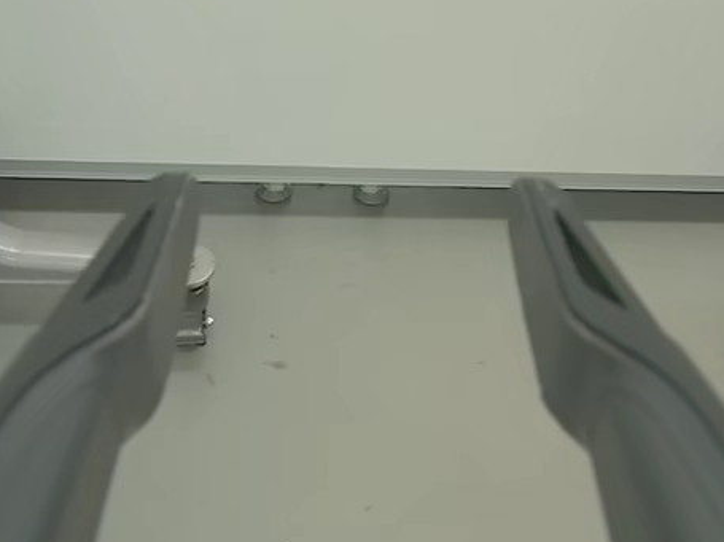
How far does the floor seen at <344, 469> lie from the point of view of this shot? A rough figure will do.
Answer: Its depth is about 24 inches.
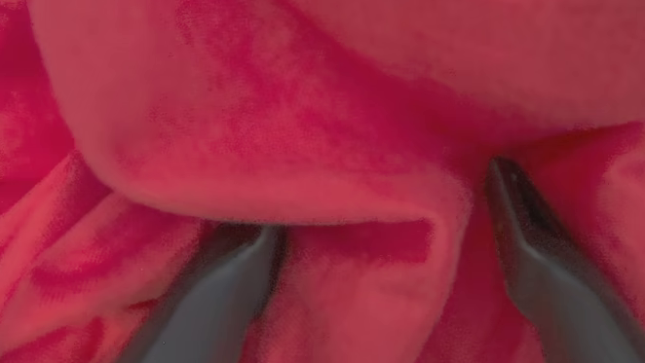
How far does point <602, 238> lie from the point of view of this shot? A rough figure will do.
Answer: Its depth is about 3 inches.
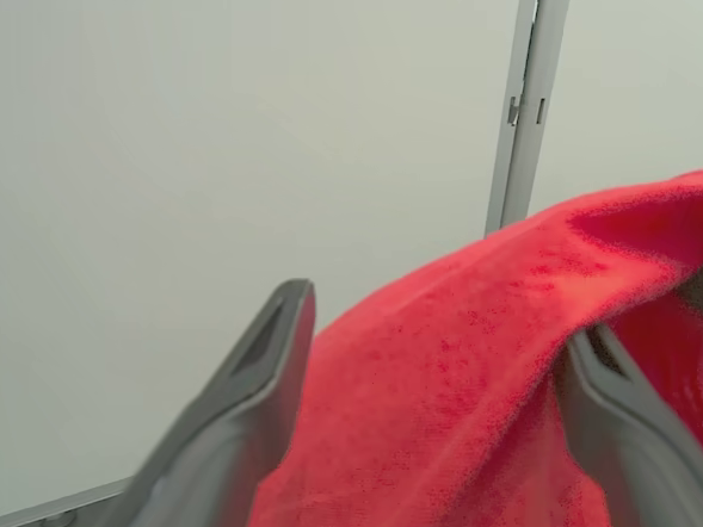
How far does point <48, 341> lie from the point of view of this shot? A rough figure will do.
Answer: Its depth is about 23 inches.
